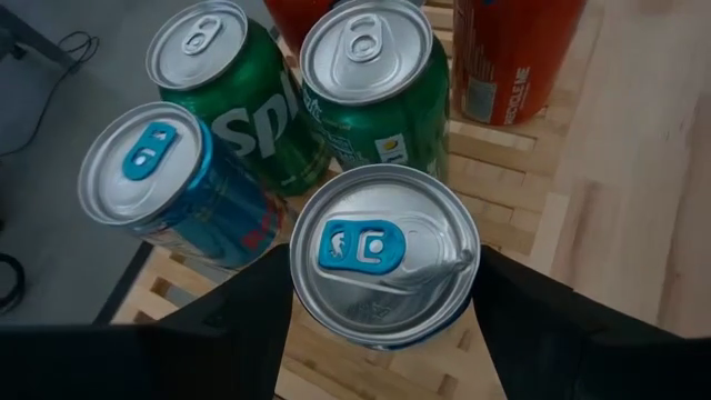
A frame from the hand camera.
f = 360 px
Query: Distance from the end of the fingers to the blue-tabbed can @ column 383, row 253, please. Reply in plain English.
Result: Distance from the claw tips to the blue-tabbed can @ column 383, row 253 is estimated at 0.018 metres.
